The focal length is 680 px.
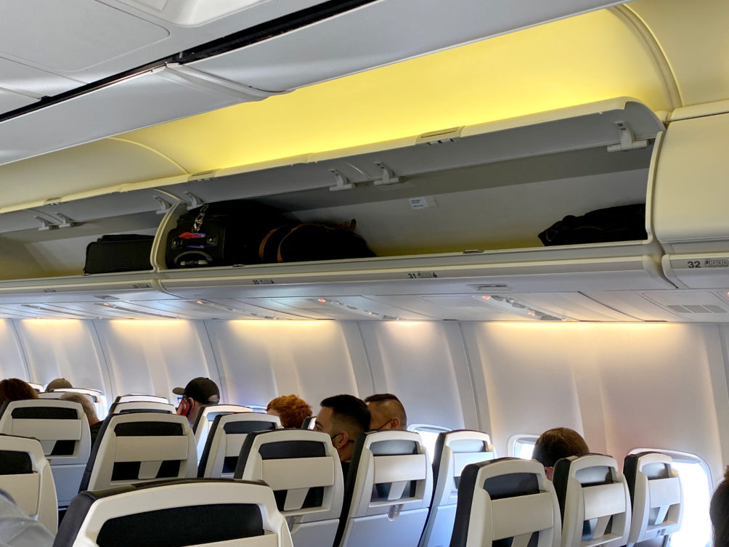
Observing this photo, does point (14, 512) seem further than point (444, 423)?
No

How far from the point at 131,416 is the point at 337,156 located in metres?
2.04

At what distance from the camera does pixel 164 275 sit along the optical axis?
6.28m

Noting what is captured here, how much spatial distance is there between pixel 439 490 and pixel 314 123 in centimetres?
263

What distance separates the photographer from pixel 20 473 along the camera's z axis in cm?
294

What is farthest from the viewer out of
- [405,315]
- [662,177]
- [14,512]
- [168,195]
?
[405,315]

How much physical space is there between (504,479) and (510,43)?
2.29m

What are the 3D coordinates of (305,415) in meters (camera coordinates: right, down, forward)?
(-0.57, 1.36, 6.57)

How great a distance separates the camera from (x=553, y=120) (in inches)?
136

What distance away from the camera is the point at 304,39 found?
2.01 m

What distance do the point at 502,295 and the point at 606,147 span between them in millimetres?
1425

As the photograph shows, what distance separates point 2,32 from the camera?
1.97 m

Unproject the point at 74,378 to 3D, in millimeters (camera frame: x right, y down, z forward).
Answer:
(-5912, 2146, 13933)

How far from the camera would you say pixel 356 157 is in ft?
14.4

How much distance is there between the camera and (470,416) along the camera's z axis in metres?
7.48

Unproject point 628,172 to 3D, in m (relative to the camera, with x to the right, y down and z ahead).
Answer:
(1.62, -0.62, 4.18)

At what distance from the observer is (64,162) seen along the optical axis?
6335 mm

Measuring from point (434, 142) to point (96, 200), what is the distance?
3852 millimetres

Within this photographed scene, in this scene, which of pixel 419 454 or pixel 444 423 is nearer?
pixel 419 454

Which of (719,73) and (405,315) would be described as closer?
(719,73)

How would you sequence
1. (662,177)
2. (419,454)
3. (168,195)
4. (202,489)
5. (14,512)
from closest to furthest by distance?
(202,489) → (14,512) → (662,177) → (419,454) → (168,195)

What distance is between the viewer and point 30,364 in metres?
14.9

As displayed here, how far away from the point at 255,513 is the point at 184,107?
1.56 metres
